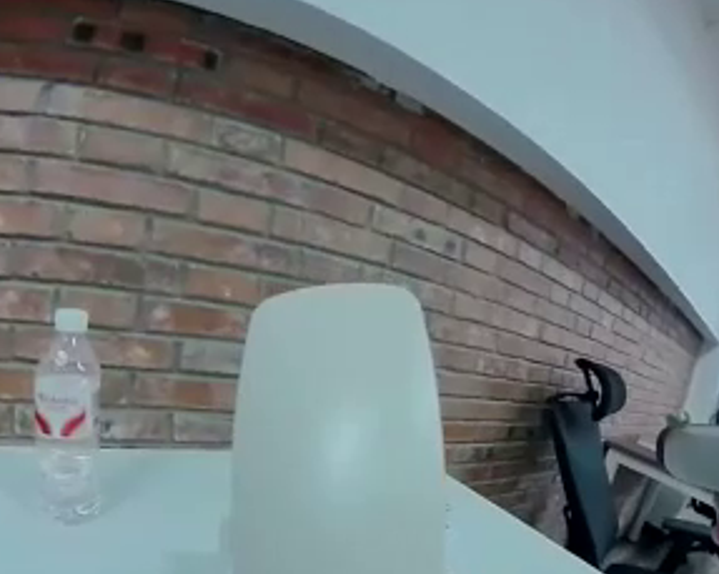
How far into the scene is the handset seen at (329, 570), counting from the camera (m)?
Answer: 0.057 m
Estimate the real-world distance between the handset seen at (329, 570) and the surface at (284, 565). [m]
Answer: 0.009 m
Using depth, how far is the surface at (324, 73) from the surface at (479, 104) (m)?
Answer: 0.271 m
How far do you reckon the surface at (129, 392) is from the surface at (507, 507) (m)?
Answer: 1.150 m
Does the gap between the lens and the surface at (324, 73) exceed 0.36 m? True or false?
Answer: true
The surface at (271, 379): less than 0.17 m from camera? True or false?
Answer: true
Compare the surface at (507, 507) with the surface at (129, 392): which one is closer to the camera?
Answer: the surface at (129, 392)
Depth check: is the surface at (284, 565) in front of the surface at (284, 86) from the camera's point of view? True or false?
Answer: true
